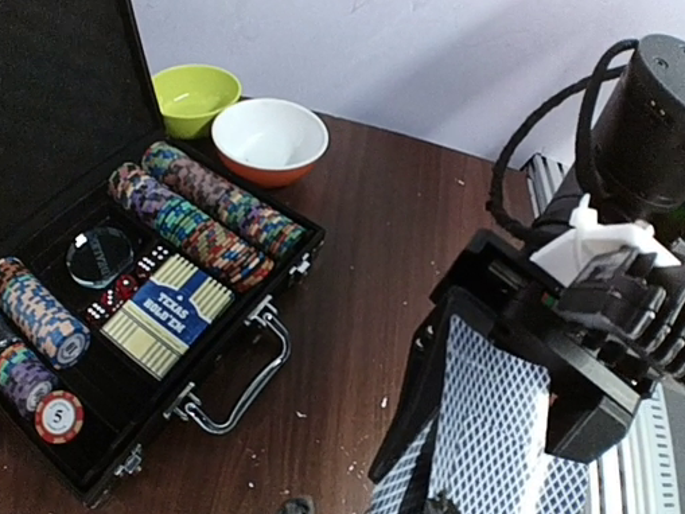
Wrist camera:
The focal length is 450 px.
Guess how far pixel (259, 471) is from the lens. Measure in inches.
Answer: about 11.7 in
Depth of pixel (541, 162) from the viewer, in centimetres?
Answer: about 61.9 cm
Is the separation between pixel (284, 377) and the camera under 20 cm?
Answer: no
